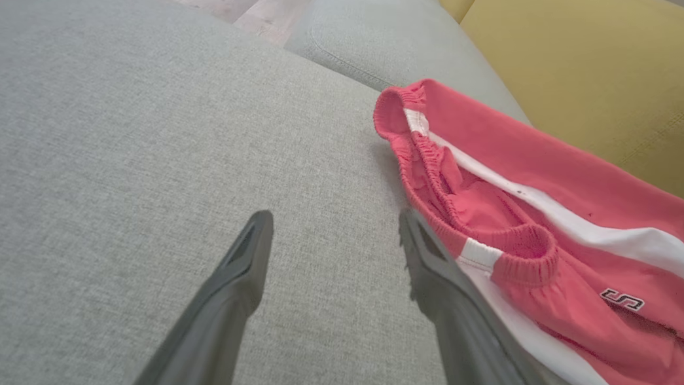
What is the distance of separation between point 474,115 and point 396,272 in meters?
0.151

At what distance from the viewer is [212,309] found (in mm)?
68

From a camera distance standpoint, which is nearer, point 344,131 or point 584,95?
point 344,131

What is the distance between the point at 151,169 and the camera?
17.0 cm

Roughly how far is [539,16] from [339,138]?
991 mm

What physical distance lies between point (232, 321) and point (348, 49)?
0.542m

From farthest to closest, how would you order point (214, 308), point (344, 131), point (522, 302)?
point (344, 131), point (522, 302), point (214, 308)

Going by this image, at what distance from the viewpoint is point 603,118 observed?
61.9 cm

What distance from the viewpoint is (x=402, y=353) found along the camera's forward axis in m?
0.161

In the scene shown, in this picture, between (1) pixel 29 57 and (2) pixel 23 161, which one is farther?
(1) pixel 29 57

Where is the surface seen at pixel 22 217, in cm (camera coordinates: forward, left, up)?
(12.9, 13.7, -1.1)

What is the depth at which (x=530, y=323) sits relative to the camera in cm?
18.6

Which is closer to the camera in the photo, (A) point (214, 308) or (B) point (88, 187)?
(A) point (214, 308)

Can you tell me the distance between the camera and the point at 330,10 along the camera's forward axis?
2.103ft

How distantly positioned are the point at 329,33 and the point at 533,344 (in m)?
0.540

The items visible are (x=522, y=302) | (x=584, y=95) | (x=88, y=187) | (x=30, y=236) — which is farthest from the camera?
(x=584, y=95)

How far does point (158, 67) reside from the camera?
0.235 metres

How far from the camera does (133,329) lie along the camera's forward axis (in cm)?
12.1

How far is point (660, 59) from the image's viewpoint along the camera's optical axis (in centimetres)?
55.8

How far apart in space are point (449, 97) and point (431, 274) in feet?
0.701

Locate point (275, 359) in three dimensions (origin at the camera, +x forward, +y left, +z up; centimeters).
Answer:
(13.5, 2.8, -7.2)

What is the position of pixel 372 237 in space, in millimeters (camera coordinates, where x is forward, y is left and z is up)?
(201, -19, -28)

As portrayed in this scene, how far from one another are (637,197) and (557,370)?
16.5cm
